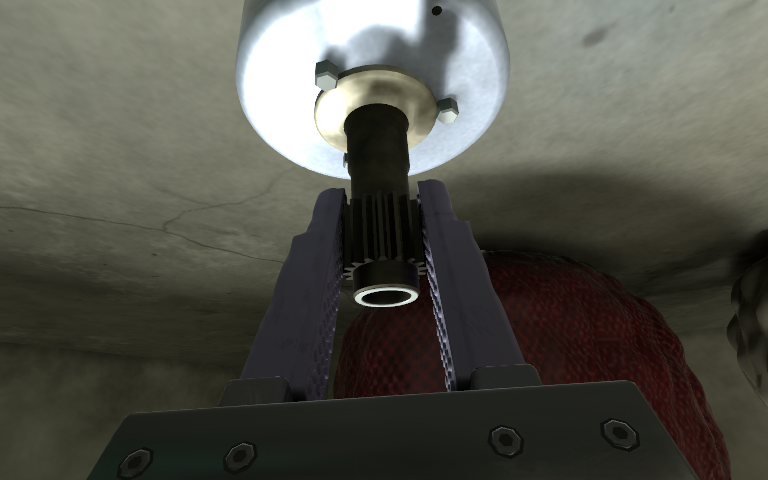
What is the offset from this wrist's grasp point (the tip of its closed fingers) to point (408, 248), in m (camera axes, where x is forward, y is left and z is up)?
(-0.039, -0.008, -0.019)

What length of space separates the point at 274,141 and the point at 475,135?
9.3 cm

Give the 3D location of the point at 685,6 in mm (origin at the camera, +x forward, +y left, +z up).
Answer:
(258, -195, 151)

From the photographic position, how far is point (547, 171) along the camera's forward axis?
0.425 metres

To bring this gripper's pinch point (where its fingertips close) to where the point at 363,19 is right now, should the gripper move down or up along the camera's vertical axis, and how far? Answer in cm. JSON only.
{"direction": "up", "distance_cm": 5.6}

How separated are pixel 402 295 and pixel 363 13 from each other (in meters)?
0.094

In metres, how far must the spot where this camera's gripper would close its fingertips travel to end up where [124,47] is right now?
0.226

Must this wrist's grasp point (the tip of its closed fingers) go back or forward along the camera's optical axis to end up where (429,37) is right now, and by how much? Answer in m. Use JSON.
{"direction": "back", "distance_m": 0.029}

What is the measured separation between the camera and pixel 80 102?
305 millimetres

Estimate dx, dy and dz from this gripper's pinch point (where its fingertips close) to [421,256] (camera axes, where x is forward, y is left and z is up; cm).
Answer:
(-3.6, -1.3, -2.1)

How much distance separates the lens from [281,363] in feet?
0.272

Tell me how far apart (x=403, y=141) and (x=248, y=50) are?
0.208 feet

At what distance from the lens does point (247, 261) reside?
0.607 m

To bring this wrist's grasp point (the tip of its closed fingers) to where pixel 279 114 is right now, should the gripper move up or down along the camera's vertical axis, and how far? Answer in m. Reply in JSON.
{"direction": "up", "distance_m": 0.037}

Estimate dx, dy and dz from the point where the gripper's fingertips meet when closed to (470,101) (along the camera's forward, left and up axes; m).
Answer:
(-0.001, -0.037, 0.042)

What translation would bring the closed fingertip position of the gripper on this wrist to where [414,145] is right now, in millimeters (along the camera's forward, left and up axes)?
(13, -14, 27)

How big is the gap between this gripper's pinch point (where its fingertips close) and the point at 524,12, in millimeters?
182

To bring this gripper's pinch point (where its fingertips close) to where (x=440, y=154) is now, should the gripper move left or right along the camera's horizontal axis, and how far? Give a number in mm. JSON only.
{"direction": "right", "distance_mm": 29}

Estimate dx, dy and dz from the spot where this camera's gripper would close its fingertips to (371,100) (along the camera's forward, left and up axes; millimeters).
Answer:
(-16, 4, 37)

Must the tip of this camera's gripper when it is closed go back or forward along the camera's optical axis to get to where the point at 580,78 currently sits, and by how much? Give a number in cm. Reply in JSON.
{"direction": "forward", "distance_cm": 14.2}
